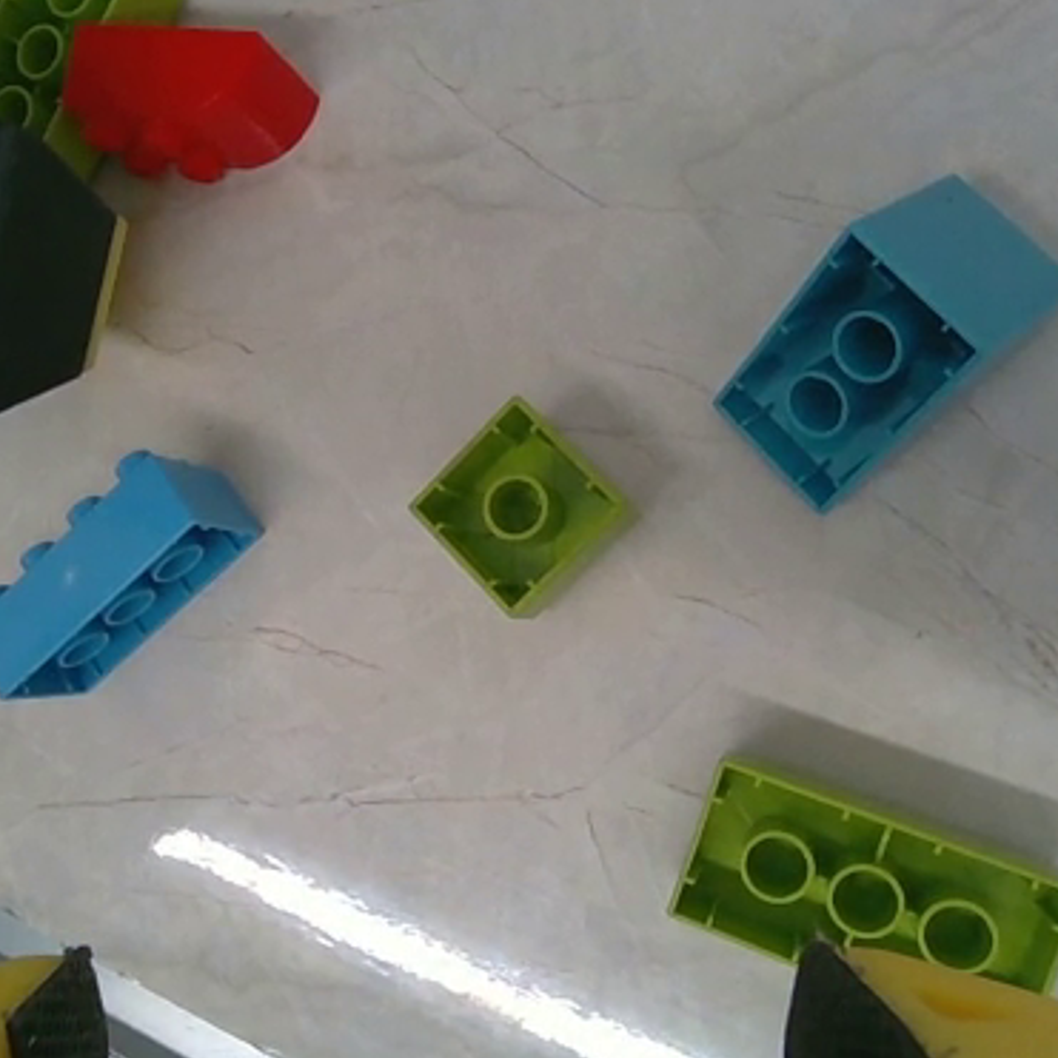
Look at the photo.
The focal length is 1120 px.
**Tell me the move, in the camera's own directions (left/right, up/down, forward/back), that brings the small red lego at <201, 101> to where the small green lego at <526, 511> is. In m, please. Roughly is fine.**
0.07 metres to the right, then 0.09 metres down, then 0.01 metres back.

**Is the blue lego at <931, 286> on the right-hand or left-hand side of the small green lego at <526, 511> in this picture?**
Right.

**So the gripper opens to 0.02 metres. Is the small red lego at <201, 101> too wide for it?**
Yes.

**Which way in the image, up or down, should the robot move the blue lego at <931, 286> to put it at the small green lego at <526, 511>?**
Down.

